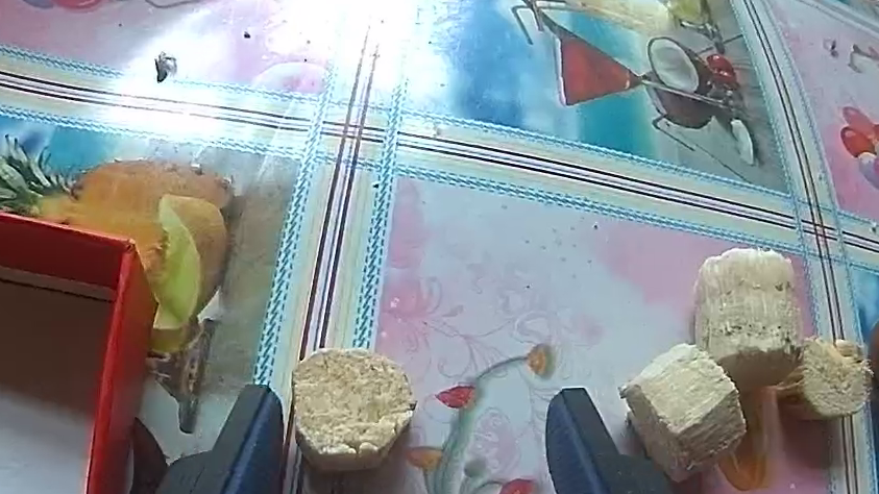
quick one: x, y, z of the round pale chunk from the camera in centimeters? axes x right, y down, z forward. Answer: (-1.1, 2.9, 12.0)
